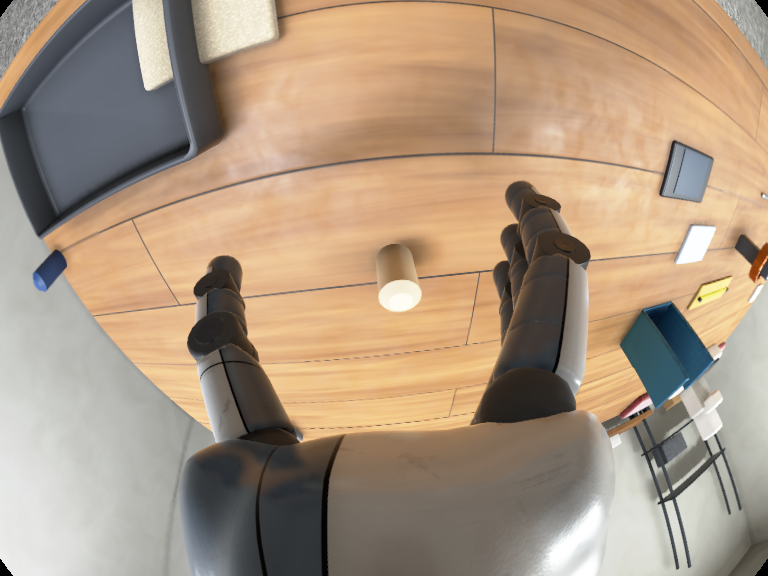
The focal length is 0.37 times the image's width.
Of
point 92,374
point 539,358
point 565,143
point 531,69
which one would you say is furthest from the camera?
point 92,374

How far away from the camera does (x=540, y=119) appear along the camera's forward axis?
0.621 feet

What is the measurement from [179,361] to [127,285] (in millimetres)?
168

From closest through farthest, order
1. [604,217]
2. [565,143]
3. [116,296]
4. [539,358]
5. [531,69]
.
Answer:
[539,358] < [531,69] < [565,143] < [604,217] < [116,296]

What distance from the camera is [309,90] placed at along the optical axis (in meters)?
0.171

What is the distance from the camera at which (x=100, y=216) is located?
203 millimetres

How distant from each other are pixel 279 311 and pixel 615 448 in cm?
308.0

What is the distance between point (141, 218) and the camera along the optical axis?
0.712 ft

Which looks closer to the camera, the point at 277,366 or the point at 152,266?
the point at 152,266

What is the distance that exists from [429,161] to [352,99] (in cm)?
8.1

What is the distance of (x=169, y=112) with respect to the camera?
6.12 inches

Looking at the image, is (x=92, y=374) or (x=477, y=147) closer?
(x=477, y=147)

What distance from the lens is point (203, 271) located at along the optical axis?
0.270 metres

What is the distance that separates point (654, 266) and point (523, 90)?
37.8cm

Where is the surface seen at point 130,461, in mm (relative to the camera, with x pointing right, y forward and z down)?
(-2114, 1353, 1447)

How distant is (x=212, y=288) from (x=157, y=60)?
0.201 meters

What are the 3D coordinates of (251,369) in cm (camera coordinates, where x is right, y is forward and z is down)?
(-4.0, 7.7, 2.5)

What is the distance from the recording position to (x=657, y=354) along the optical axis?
1.081 feet

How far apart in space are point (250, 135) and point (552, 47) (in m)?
0.263

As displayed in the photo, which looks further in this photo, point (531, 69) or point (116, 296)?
point (116, 296)

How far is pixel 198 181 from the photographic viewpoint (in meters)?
0.206

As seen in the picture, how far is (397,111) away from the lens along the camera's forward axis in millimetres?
188

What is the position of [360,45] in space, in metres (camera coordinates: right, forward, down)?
(-0.017, 0.151, -0.175)
